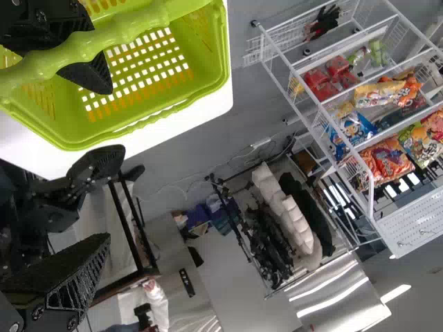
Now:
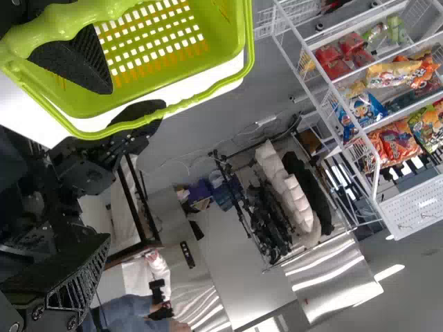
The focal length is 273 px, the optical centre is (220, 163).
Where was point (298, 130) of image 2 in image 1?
[293, 151]
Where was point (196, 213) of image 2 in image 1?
[195, 238]
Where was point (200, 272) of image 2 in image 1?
[200, 300]
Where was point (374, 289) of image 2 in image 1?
[381, 312]
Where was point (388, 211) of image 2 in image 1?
[387, 229]
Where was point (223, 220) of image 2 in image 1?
[223, 245]
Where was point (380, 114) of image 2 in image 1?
[370, 132]
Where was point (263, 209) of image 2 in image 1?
[262, 232]
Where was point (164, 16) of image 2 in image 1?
[151, 48]
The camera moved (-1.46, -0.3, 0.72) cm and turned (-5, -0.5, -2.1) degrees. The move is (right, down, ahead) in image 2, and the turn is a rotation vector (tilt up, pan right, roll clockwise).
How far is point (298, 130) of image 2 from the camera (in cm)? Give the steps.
Match in image 1: (293, 151)
Lens distortion: small
Corrected for the turn = (293, 151) rotated by (5, 0.5, 2.1) degrees = (297, 130)
Disparity in x = 297 - 298 = -1 px, too small to triangulate
Depth by eye ~ 379.8 cm
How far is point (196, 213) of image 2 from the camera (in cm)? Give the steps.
Match in image 1: (195, 238)
Lens distortion: small
Corrected for the turn = (195, 238) rotated by (5, 0.5, 2.1) degrees = (196, 212)
Disparity in y = 212 - 213 = -1 px, too small to triangulate
Depth by eye ~ 501.0 cm
